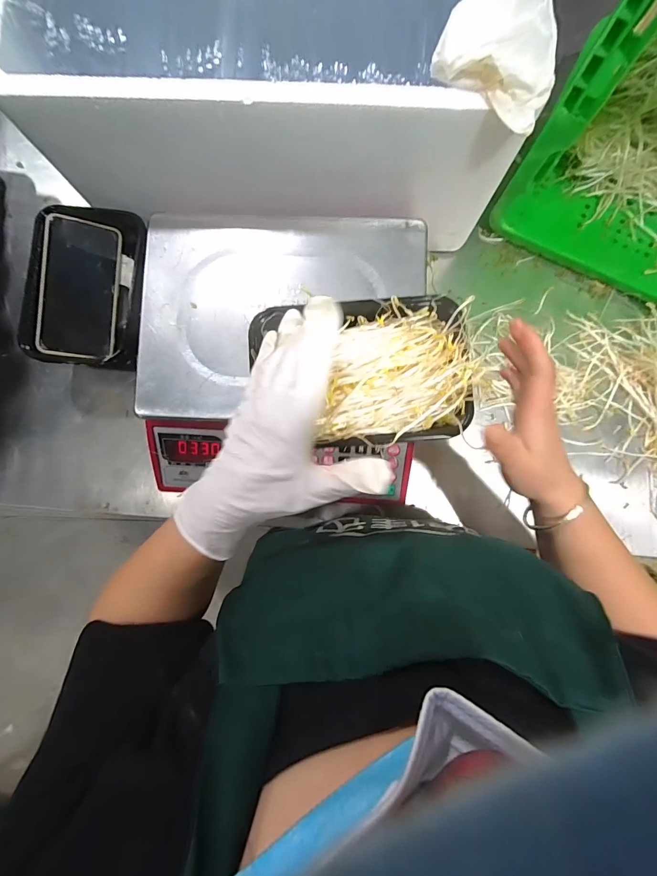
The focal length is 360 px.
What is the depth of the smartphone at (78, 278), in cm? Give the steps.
Opposite edges: (84, 220), (73, 358)
Real size across the view: about 16.4 cm
Size in pixels = sqrt((84 - 73)^2 + (358 - 220)^2) = 138 px
Depth = focal length * real size / size in pixels = 360 * 16.4 / 138 = 42.8 cm
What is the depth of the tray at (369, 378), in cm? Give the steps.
Opposite edges: (250, 367), (472, 350)
Real size across the view: about 18.5 cm
Size in pixels = sqrt((472 - 250)^2 + (367 - 350)^2) = 223 px
Depth = focal length * real size / size in pixels = 360 * 18.5 / 223 = 29.9 cm
